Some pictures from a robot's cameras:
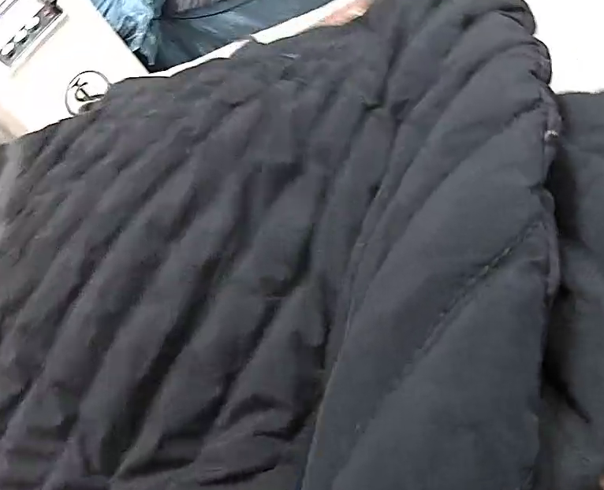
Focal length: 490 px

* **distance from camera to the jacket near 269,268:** 13.9 centimeters
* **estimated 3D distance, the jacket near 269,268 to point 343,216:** 2.6 centimeters
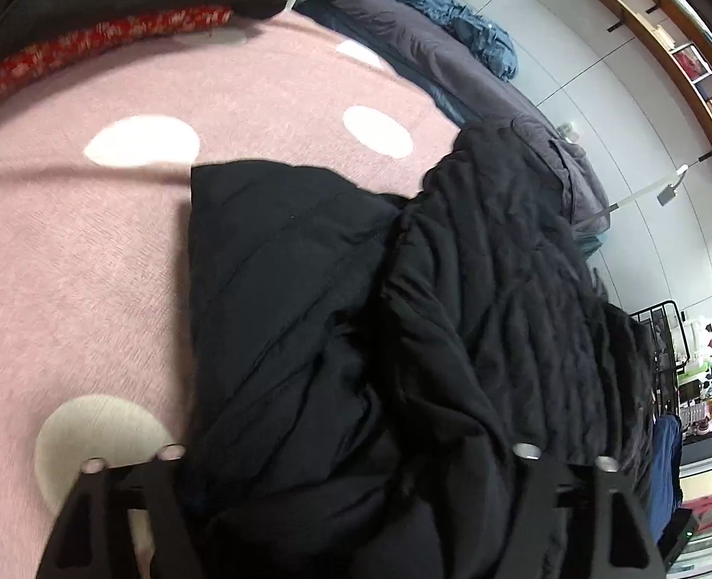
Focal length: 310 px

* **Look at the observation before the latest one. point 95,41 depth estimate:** 114.0 centimeters
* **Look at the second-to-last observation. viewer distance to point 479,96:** 10.6 centimeters
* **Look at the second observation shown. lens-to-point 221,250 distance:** 9.8 centimeters
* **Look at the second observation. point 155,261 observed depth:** 10.7 centimeters
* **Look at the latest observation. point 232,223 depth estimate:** 10.3 centimeters
